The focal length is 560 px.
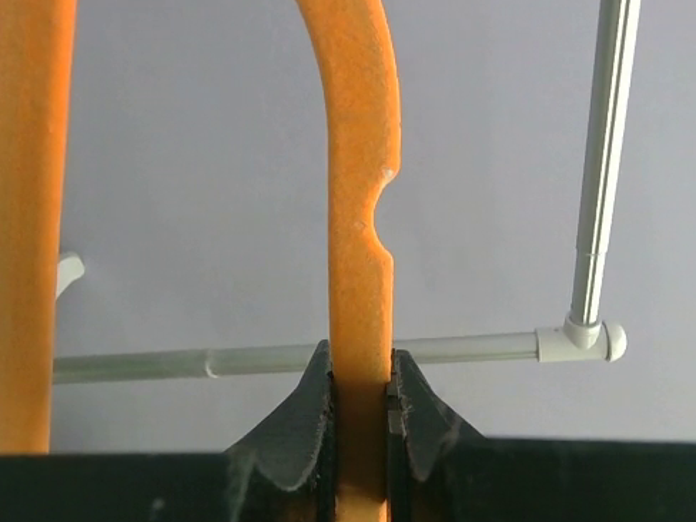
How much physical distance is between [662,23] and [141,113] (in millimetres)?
566

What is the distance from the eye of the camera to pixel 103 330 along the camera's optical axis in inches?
26.16

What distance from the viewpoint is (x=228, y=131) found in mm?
640

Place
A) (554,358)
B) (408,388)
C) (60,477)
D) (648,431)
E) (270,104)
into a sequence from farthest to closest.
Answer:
1. (270,104)
2. (648,431)
3. (554,358)
4. (408,388)
5. (60,477)

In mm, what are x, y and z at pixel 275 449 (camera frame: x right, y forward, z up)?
(-11, 84, -29)

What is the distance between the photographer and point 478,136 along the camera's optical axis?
1.939 ft

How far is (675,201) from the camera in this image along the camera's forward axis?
0.554 meters

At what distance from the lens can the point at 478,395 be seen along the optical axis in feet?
1.922

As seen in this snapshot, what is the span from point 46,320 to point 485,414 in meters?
0.533

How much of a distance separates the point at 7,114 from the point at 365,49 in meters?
0.065

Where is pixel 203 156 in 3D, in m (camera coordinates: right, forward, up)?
(-0.161, 0.645, 0.117)

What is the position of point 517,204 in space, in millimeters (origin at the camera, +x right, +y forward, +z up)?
(178, 583, 59)

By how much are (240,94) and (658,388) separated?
0.547 metres

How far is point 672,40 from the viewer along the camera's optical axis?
0.557 m

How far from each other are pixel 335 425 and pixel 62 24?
90mm

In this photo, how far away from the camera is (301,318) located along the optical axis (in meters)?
0.622

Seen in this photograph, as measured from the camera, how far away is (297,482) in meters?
0.065

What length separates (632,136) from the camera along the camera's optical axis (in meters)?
0.563

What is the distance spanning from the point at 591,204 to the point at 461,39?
1.070ft

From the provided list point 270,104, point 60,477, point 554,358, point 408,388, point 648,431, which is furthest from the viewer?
point 270,104

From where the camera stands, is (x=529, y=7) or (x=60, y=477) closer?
(x=60, y=477)

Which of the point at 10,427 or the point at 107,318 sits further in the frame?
the point at 107,318
